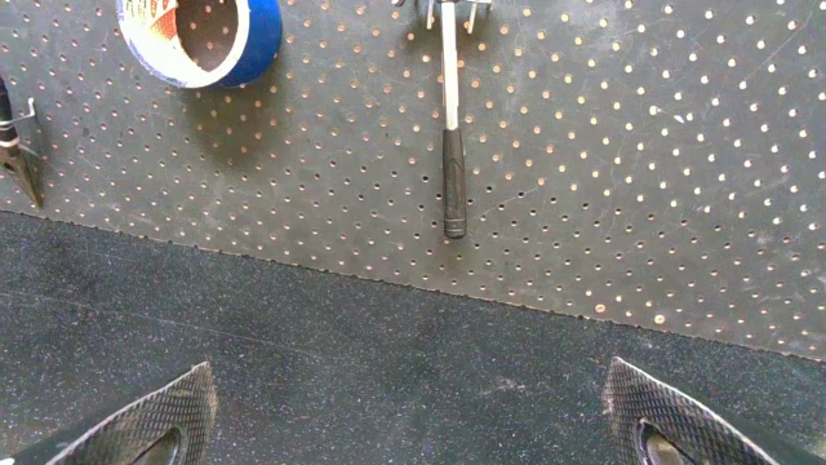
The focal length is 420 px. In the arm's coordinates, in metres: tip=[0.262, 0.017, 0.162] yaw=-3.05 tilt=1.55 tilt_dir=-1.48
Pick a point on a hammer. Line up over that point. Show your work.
Hammer: pixel (451, 123)
Where the gripper would land: below the picture
Gap right in the picture ≈ 0.025 m
Gap up in the picture ≈ 0.231 m
Picture right, in the arm's axes = (cos(yaw), sin(yaw)) = (cos(-3.05), sin(-3.05)) = (-0.996, -0.091)
Picture up, in the arm's axes = (-sin(yaw), cos(yaw)) = (0.091, -0.996)
Move = gap right × picture right + gap up × picture up = 0.025 × (-0.996, -0.091) + 0.231 × (0.091, -0.996) = (-0.004, -0.232) m
Target = tip + move = (0.262, 0.017) + (-0.004, -0.232) = (0.258, -0.215) m
Distance to move = √((-0.004)² + (-0.232)²) = 0.232 m
Lined up to begin with (within 0.02 m)? 0.232 ≥ 0.02, so no
